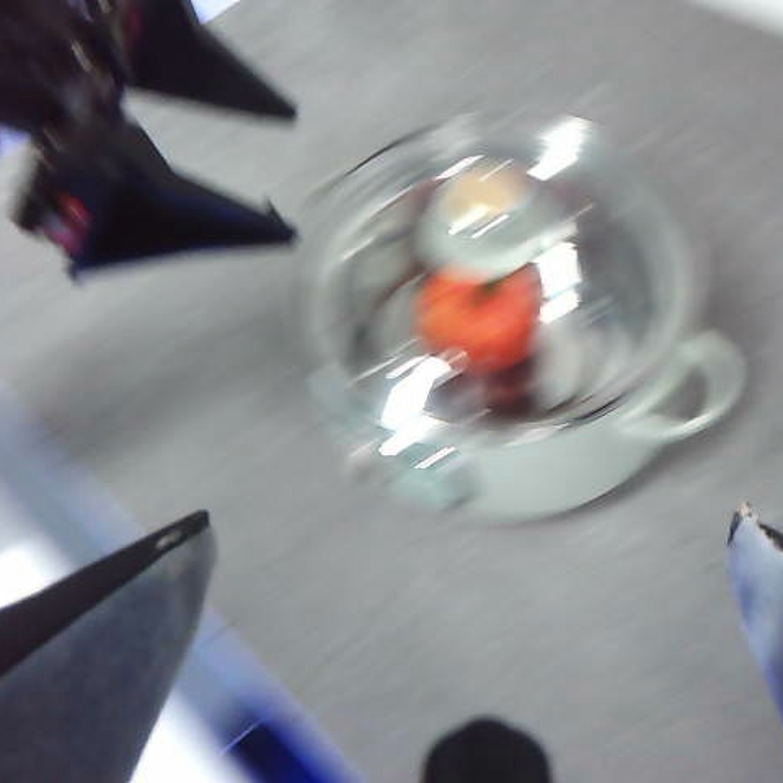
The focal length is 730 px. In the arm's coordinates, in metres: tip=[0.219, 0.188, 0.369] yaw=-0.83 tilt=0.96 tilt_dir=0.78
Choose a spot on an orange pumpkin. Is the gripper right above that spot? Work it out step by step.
Orange pumpkin: at (478, 318)
Going straight down, the gripper lands at: (497, 774)
Gap right in the picture ≈ -0.009 m
Gap up in the picture ≈ 0.244 m
Picture right, in the arm's axes = (cos(yaw), sin(yaw)) = (cos(-0.83), sin(-0.83)) = (0.675, -0.738)
Picture up, in the arm's axes = (-sin(yaw), cos(yaw)) = (0.738, 0.675)
Move = gap right × picture right + gap up × picture up = -0.009 × (0.675, -0.738) + 0.244 × (0.738, 0.675) = (0.174, 0.171) m
Target = tip + move = (0.219, 0.188) + (0.174, 0.171) = (0.393, 0.359) m
Length of the move = √(0.174² + 0.171²) = 0.244 m
Lined up (within 0.02 m)? 0.244 ≥ 0.02, so no
